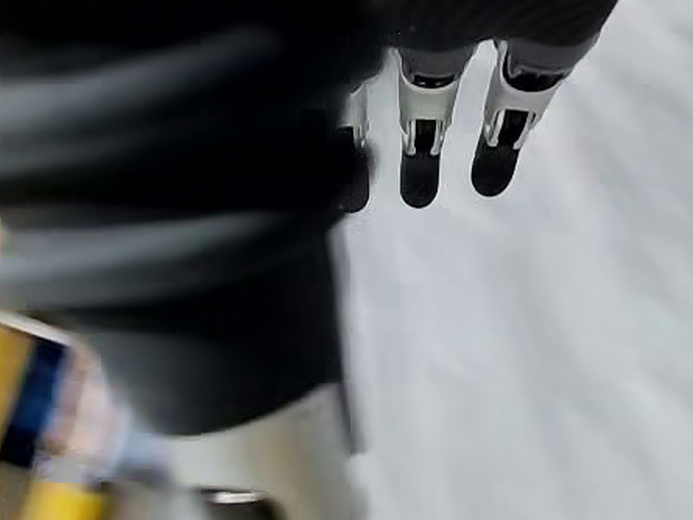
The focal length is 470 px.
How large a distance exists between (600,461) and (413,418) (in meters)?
0.244

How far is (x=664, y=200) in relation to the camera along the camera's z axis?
44.8 cm

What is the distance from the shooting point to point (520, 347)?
0.512m

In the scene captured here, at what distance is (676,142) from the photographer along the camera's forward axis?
0.461 meters

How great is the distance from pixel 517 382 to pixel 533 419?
44 millimetres

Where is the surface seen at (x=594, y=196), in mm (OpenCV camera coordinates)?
(281, -72, 512)

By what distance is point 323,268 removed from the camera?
0.232ft

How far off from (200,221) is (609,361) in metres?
0.472

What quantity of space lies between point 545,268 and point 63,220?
1.770 feet

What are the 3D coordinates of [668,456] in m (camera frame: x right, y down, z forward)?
(0.266, 0.163, 0.360)

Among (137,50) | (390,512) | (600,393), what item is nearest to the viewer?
(137,50)

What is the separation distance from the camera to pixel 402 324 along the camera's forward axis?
2.246 feet

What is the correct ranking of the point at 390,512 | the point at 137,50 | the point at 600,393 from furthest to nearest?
the point at 390,512 → the point at 600,393 → the point at 137,50

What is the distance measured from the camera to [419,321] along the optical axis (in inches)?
25.95

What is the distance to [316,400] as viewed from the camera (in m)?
0.083

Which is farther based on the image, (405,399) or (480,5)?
(405,399)

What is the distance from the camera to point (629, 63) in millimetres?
545

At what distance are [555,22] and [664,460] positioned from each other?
1.399 feet

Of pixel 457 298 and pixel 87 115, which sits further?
pixel 457 298

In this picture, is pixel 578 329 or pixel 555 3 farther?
pixel 578 329

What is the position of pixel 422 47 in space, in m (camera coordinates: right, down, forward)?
(0.011, -0.031, 0.068)

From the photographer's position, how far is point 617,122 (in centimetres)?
52.7
